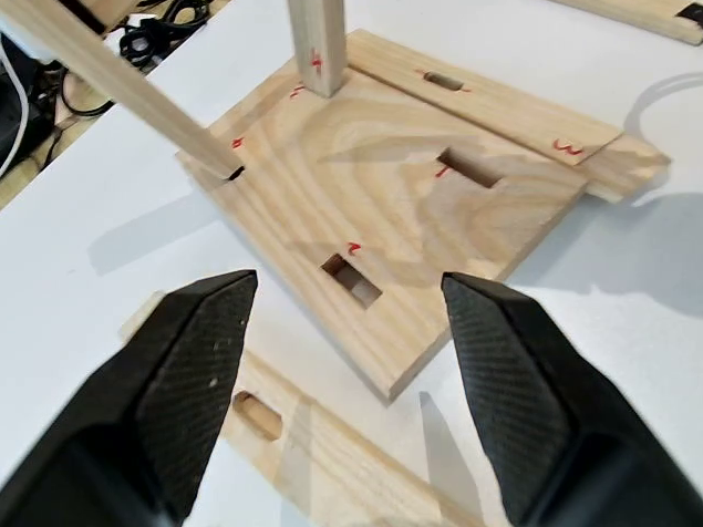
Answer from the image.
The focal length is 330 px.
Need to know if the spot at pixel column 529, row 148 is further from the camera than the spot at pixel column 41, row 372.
nope
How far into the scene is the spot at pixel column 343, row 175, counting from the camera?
20.4 centimetres
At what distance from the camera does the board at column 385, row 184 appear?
19.3 centimetres
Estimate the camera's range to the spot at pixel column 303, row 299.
17.5 centimetres
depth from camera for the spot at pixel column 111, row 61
15.7 centimetres
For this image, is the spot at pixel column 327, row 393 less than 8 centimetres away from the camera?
nope
